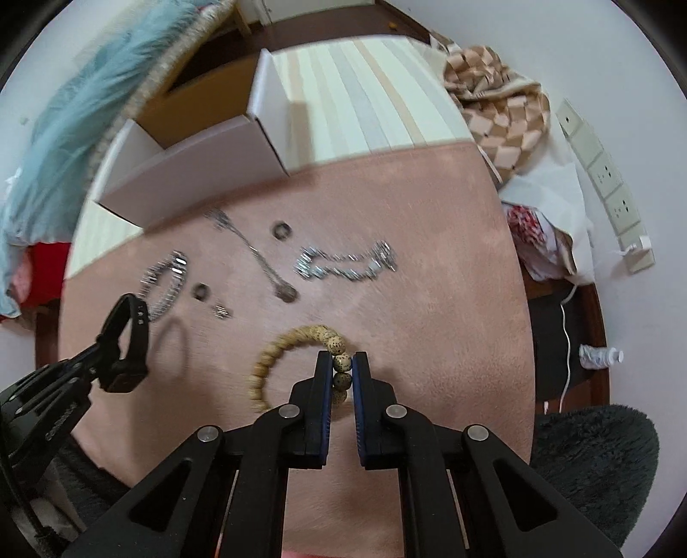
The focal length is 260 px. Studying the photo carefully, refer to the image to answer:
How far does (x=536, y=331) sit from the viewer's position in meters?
0.512

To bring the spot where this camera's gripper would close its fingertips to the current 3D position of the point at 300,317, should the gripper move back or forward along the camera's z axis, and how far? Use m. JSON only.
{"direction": "forward", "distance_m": 0.044}

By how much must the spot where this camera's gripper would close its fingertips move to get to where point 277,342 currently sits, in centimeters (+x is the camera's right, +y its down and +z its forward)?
(-4.3, -0.3, 4.0)

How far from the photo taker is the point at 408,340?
0.160m

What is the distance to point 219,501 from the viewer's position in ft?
0.153

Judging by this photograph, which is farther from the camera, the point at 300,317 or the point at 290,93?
the point at 290,93

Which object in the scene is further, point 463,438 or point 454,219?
point 454,219

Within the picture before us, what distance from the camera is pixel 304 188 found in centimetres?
19.7

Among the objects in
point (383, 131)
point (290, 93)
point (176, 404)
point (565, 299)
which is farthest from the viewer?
point (565, 299)

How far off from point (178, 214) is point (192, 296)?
0.092 meters

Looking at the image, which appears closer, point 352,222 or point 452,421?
point 452,421

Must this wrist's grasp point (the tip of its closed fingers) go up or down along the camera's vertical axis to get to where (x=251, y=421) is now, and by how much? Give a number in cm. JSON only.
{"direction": "down", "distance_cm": 5.4}

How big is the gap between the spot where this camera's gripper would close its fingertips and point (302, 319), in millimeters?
54

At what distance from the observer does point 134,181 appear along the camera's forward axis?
15.7cm

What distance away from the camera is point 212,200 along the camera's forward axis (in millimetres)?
211

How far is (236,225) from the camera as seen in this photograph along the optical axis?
7.83 inches

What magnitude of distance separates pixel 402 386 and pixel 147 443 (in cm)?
23.4

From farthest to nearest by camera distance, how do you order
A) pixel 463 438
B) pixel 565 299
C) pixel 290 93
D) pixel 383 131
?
pixel 565 299 → pixel 290 93 → pixel 383 131 → pixel 463 438

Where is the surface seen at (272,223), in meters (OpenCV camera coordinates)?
(-0.053, -0.052, 0.194)

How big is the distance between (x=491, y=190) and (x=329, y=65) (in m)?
0.254

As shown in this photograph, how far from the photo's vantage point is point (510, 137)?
1.447 ft

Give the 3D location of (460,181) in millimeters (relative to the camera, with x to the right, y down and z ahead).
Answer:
(93, -86, 180)

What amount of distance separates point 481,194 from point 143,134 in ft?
1.181

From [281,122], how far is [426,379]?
233mm

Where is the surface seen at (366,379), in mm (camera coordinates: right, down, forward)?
(9, 32, 94)

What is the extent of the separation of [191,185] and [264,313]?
130mm

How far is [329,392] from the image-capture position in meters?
0.090
